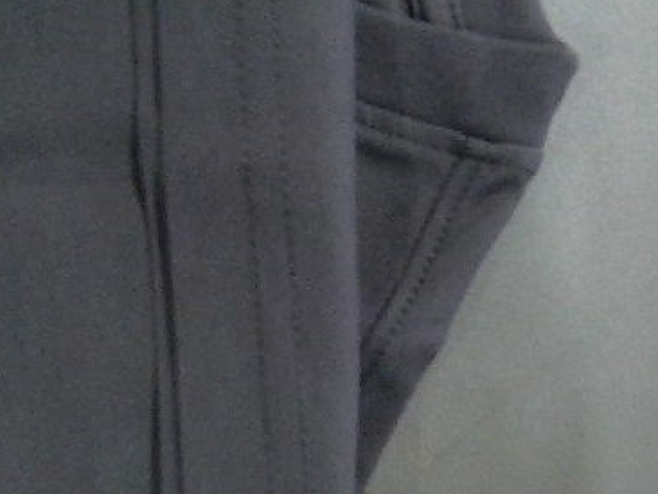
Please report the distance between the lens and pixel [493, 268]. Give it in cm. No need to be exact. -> 16cm
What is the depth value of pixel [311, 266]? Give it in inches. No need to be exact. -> 6in
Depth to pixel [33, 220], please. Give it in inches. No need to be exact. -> 6in
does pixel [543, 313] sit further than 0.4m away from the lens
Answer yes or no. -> no
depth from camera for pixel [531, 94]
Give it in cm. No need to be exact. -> 16cm
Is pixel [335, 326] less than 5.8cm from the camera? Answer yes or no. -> no
